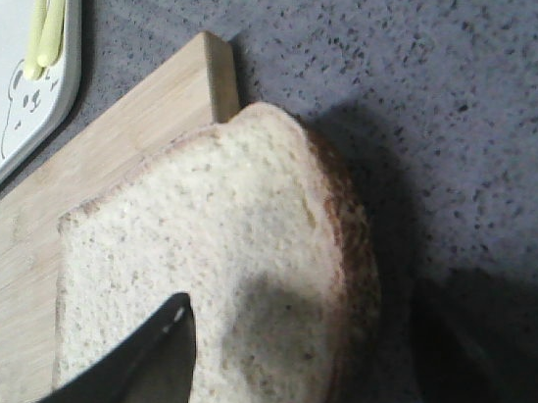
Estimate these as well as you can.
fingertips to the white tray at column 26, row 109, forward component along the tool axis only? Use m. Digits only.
0.260
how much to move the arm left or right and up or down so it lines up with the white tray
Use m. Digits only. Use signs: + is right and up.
(-0.205, 0.001)
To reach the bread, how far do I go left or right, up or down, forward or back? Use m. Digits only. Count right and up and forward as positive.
(-0.018, 0.014, 0.030)
